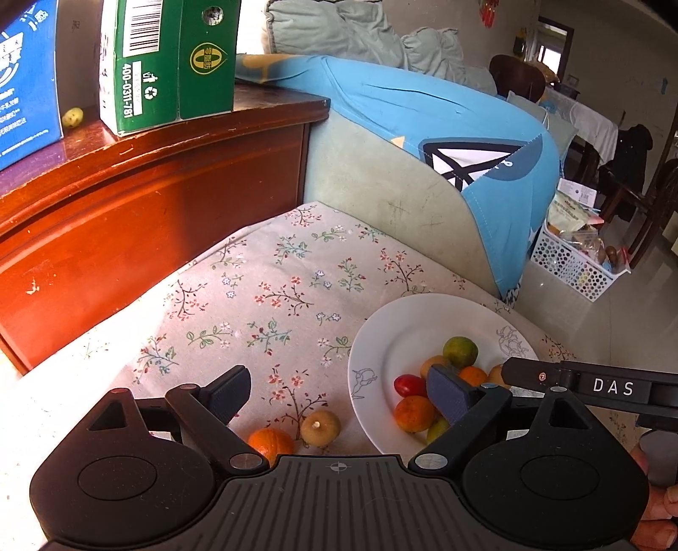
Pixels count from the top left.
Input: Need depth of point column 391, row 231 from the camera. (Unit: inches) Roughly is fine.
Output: 16 in.
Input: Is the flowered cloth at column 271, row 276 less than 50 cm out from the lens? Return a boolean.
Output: True
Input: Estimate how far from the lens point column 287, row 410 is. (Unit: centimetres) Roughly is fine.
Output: 24 cm.
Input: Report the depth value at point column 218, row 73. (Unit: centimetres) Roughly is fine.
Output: 22 cm.
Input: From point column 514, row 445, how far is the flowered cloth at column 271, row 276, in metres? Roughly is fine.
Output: 0.31 m.
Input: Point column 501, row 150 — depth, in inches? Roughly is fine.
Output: 11 in.
